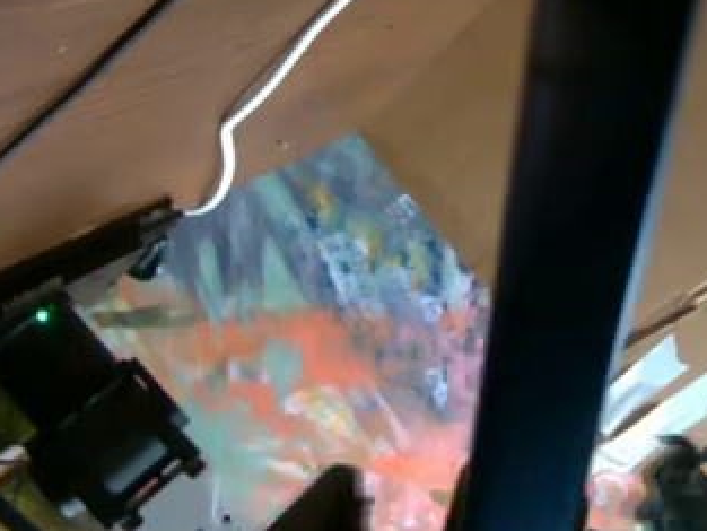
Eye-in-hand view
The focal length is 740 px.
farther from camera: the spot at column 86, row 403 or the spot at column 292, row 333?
spot at column 292, row 333
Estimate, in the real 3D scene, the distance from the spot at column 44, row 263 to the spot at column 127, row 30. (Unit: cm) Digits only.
23.4
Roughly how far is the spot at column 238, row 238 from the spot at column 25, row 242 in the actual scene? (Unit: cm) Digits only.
69.9
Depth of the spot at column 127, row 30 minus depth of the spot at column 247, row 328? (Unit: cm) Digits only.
-91.5
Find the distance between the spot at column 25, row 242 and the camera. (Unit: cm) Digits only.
49.4
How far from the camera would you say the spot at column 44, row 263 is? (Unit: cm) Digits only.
52.6
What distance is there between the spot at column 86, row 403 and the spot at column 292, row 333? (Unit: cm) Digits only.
72.9
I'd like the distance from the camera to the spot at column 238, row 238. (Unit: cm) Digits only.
119.2
